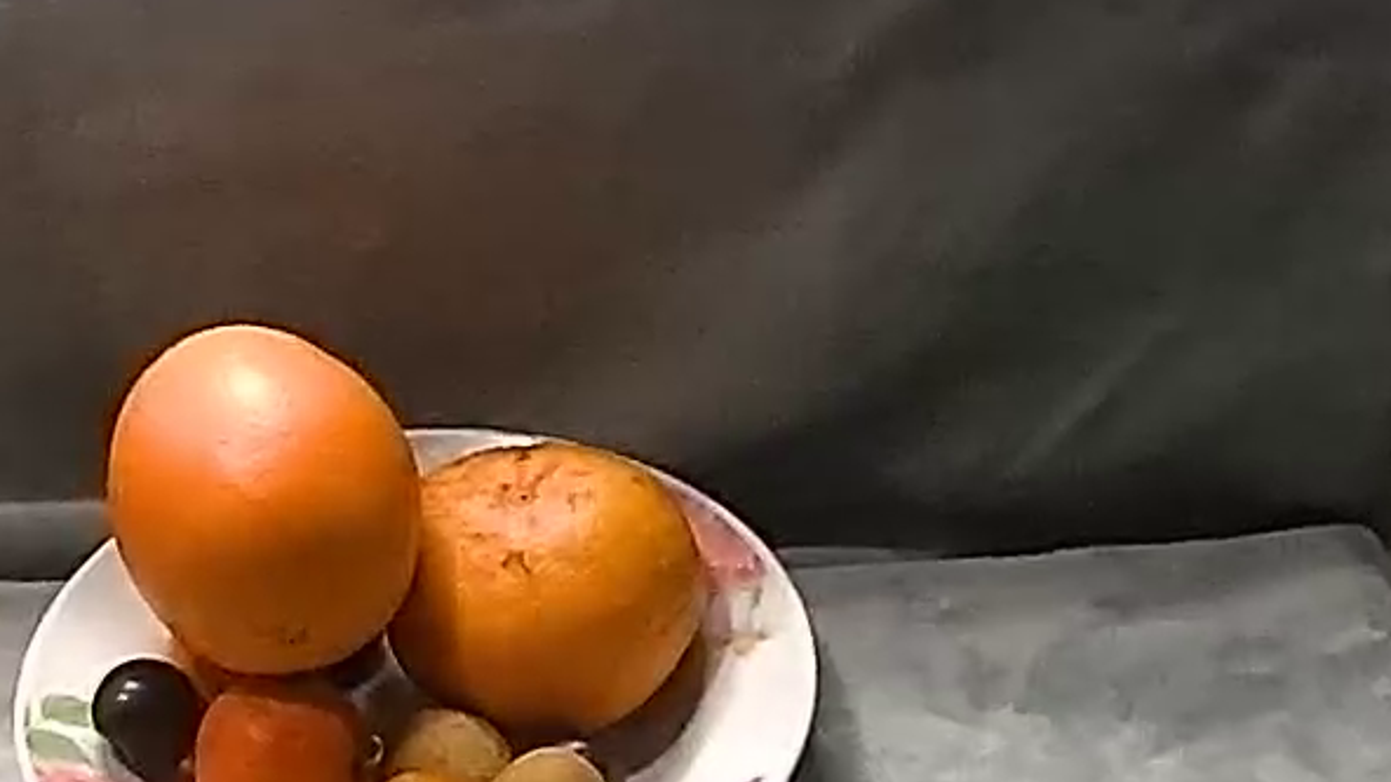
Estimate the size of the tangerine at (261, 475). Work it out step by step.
Physical size ~ 7.1 cm
Opposite edges: (261, 327), (261, 675)
Apparent size = 675 - 327 = 348 px
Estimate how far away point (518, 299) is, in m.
0.363
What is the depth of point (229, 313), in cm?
35.5
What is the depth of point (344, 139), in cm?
33.3
